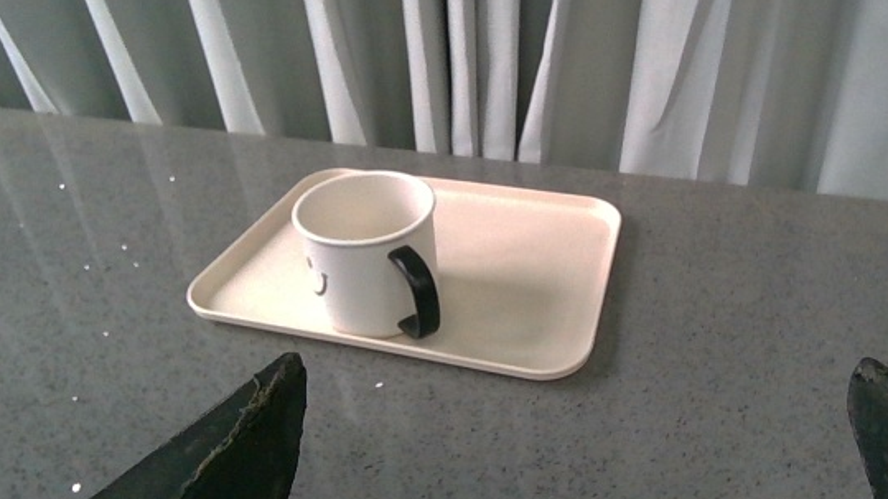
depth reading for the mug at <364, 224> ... 19.4 inches
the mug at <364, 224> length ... 4.6 inches
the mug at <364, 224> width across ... 3.3 inches
